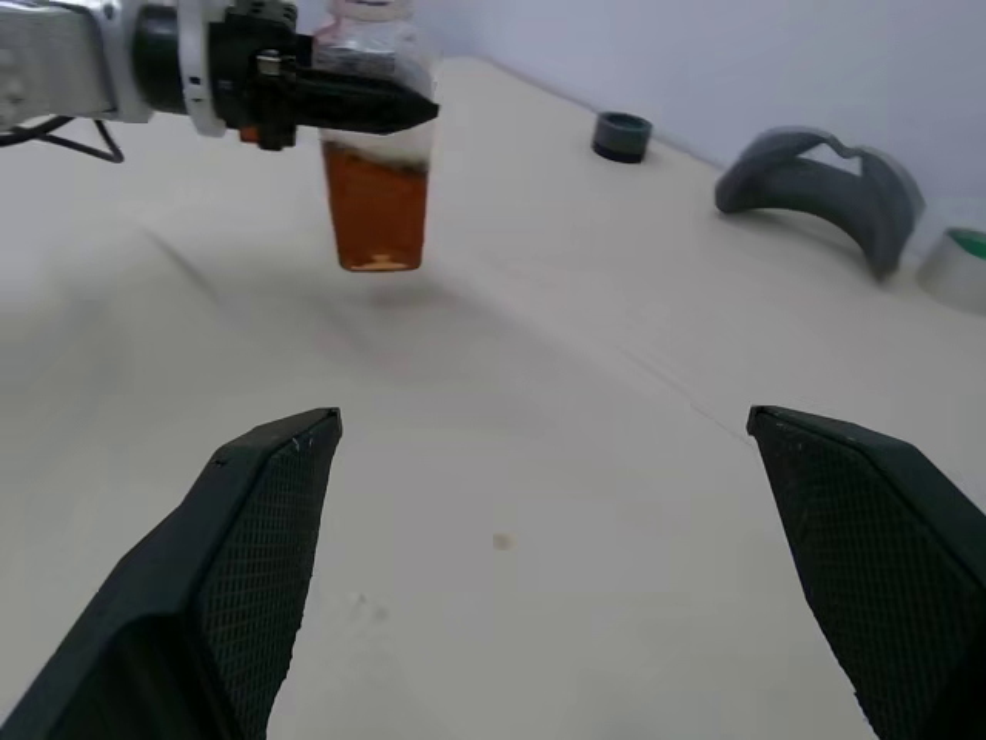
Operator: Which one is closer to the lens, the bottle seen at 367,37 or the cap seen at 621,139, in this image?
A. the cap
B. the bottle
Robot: B. the bottle
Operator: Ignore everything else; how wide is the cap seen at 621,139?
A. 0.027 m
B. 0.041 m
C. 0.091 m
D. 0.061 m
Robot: D. 0.061 m
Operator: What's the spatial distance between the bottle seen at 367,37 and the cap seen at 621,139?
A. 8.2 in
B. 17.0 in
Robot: B. 17.0 in
